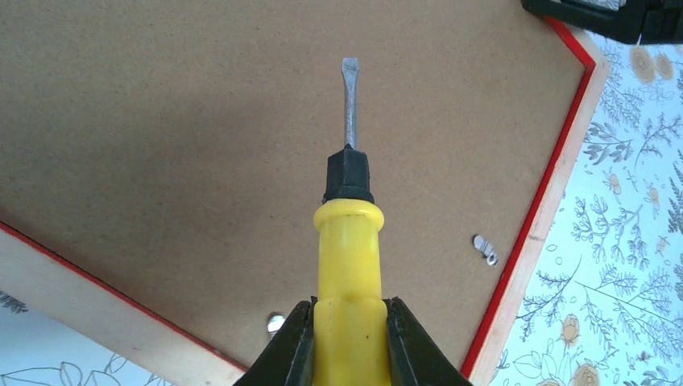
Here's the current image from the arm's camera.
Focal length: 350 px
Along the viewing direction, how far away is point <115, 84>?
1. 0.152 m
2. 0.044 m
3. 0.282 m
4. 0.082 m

1. 0.152 m

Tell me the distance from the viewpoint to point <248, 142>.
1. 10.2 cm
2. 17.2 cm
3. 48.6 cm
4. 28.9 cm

2. 17.2 cm

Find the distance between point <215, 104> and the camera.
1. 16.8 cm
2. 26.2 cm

1. 16.8 cm

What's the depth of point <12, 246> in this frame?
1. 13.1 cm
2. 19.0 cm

1. 13.1 cm

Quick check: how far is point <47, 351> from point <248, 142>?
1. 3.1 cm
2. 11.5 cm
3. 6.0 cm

2. 11.5 cm

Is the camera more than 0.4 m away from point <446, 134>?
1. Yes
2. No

2. No

